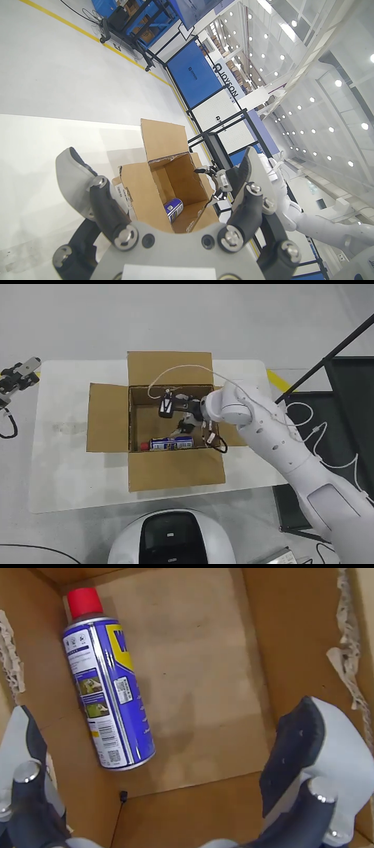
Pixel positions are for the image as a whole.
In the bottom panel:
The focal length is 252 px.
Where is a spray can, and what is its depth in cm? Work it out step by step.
Pixel: (108, 689)
Edges: (79, 587), (129, 769)
Size in the image = sqrt((129 - 79)**2 + (769 - 587)**2) = 189 px
Real size ~ 19.2 cm
Distance from the camera = focal length * real size / size in the image = 252 * 19.2 / 189 = 25.6 cm
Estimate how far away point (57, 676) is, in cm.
23.1
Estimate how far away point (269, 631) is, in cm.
26.2
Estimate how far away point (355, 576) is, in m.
0.143
